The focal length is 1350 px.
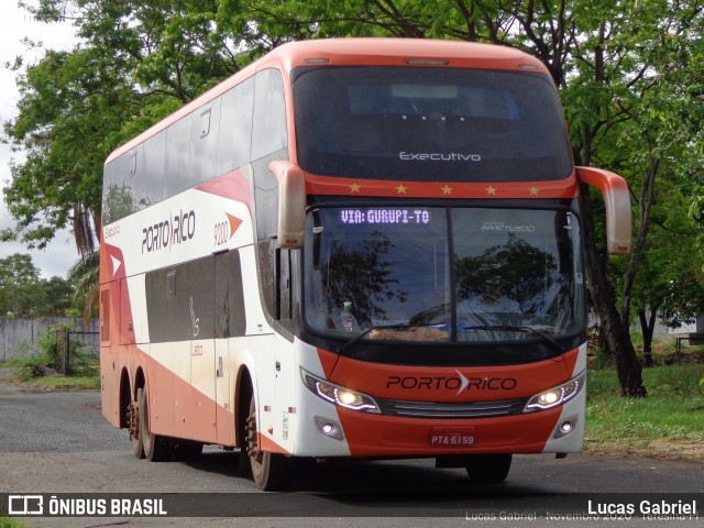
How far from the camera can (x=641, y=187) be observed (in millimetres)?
29141

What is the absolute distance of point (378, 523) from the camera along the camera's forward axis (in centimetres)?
1054

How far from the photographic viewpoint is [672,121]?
1794cm

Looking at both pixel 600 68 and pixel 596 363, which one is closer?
pixel 600 68

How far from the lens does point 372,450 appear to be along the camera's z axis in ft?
37.8

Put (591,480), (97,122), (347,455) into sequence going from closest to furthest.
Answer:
1. (347,455)
2. (591,480)
3. (97,122)

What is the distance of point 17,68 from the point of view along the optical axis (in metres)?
39.2

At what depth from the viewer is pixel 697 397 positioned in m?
25.3

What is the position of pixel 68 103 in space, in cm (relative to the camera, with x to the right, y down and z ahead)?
(-787, -445, 3756)

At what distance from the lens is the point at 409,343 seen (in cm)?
1162

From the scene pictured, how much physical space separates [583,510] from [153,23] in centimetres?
2665

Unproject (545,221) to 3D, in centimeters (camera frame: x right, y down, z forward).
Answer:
(173, -38, 1214)

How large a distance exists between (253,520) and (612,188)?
422 cm

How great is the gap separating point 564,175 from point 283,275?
2707mm

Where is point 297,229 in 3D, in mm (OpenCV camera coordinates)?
(-451, -287, 11195)

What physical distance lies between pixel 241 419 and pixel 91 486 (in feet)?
5.82

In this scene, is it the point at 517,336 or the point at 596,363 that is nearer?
the point at 517,336

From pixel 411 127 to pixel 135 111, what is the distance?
24113 mm

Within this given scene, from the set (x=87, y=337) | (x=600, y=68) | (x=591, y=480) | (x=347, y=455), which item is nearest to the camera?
(x=347, y=455)

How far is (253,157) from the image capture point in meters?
13.3

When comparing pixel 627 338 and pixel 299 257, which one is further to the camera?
pixel 627 338

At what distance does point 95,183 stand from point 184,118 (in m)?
21.5

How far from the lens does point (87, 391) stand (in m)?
40.8
